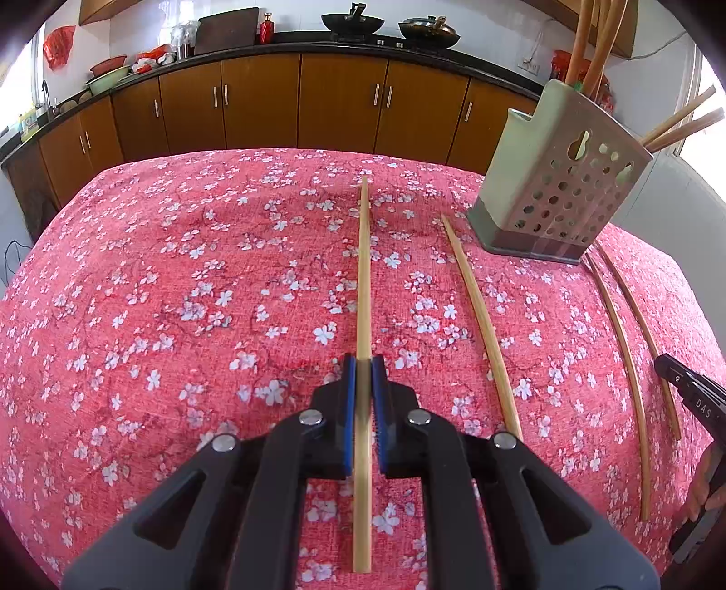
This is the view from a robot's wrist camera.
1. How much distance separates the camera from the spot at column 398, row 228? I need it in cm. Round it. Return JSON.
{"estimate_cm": 20}
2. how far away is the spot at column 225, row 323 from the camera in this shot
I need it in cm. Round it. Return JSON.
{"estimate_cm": 13}
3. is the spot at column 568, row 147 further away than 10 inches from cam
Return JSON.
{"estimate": false}
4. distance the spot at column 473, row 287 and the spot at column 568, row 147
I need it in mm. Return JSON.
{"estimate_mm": 117}
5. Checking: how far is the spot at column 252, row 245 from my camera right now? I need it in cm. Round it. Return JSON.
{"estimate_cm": 17}
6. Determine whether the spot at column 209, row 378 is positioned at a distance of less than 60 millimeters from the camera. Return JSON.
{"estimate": false}
